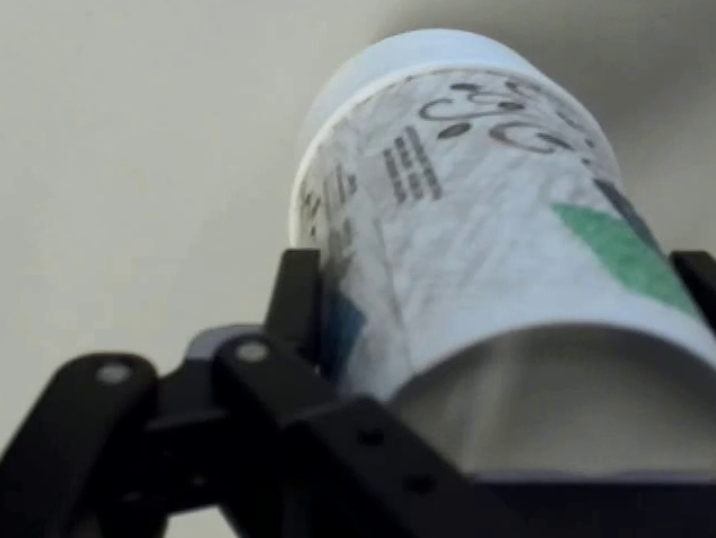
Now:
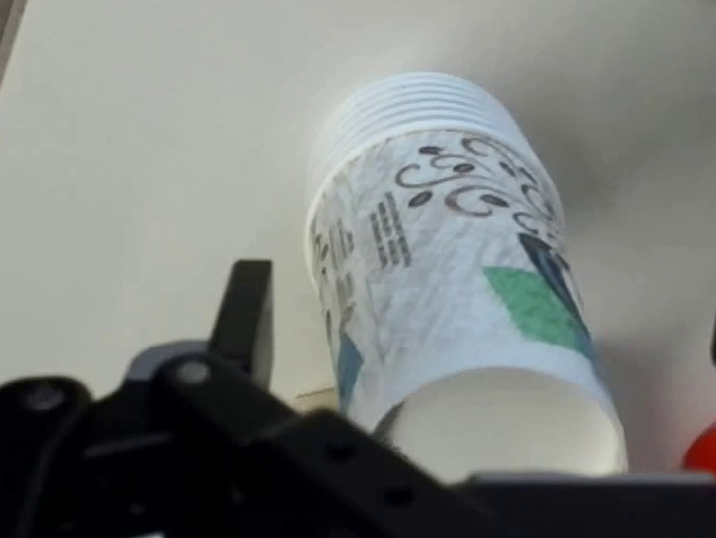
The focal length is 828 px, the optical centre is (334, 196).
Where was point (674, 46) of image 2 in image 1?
out of view
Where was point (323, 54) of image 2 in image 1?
[240, 10]
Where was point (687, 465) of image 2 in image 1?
hidden
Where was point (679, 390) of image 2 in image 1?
hidden
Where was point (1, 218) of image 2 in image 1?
out of view
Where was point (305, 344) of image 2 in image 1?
hidden
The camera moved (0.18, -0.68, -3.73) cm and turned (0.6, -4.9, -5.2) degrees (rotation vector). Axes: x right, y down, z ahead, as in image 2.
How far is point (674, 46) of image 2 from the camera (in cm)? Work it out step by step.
Same point in image 1: out of view, so can't triangulate
Estimated depth ≈ 31.4 cm
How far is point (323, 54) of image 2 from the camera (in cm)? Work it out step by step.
Same point in image 1: (240, 10)
Lens distortion: small
With the camera's turn undone = (240, 10) rotated by (-0.6, 4.9, 5.2) degrees = (328, 16)
Disparity in y = 16 - 54 = -38 px
Pixels from centre = 16 - 196 = -180 px
Depth = (focal length * move down - pixels from centre * move ahead) / disparity = (828 * (-0.68) - (-180) * (-3.73)) / (-38) = (-563.04 - 671.4) / (-38) = -1234.44 / (-38) = 32.5 cm
